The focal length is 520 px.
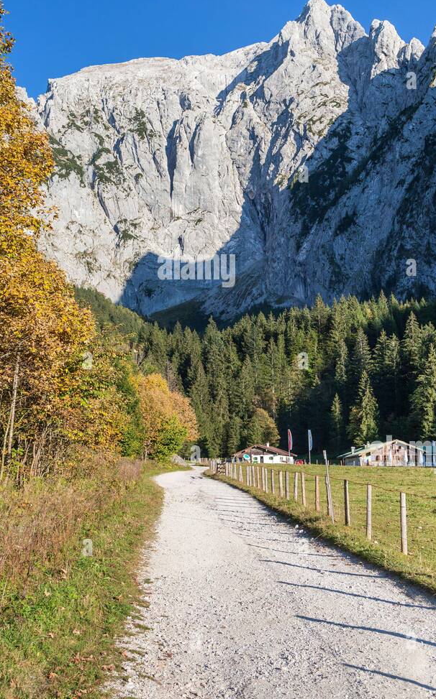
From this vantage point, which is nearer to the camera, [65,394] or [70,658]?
[70,658]

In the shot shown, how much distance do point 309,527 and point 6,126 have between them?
1566 centimetres

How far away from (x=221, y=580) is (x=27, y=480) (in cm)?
637

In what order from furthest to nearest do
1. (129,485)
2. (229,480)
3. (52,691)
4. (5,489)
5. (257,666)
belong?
1. (229,480)
2. (129,485)
3. (5,489)
4. (257,666)
5. (52,691)

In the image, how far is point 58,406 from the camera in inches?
668

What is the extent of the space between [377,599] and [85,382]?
12.2 metres

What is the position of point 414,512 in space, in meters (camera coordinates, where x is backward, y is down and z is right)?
(-23.63, 6.97, 8.44)

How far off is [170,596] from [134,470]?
80.4ft

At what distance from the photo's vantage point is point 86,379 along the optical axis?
18.9 m

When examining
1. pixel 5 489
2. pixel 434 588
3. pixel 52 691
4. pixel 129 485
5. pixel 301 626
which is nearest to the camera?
pixel 52 691

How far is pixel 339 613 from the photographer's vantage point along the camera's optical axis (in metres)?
9.40

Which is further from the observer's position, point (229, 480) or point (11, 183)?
point (229, 480)

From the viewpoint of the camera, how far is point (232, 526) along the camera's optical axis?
20.9 m

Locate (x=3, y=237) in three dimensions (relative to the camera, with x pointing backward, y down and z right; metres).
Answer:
(-11.50, -2.58, -4.93)

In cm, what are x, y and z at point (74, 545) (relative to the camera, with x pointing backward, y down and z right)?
(-1235, 450, -334)

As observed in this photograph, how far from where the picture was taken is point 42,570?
31.8 feet

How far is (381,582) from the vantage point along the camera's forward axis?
37.4ft

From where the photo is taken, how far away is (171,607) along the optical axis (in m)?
10.4

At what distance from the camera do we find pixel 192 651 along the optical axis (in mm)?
8066

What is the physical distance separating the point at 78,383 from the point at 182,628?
978cm

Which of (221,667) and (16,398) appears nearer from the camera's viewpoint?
(221,667)

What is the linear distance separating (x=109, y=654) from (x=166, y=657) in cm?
82

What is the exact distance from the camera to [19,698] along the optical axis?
228 inches
